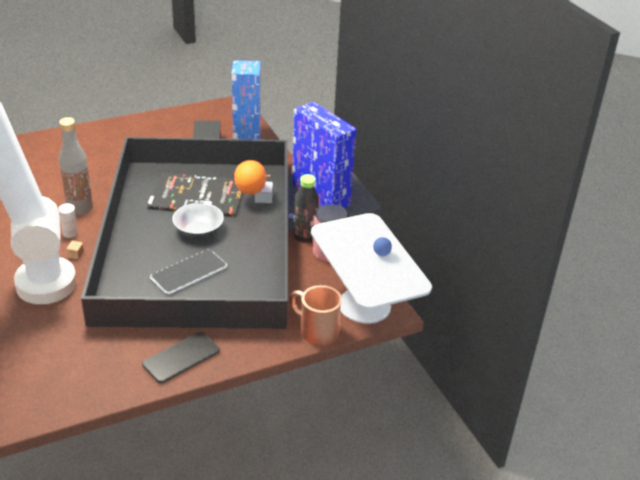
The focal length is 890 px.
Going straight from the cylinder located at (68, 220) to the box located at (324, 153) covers 0.6 meters.
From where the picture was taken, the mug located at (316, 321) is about 1.7 meters away.
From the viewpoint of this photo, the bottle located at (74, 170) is 2.0 meters away.
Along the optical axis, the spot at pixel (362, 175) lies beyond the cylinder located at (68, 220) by 0.7 meters.
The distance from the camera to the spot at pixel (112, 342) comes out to 1.7 meters.
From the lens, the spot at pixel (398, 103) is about 2.3 meters away.
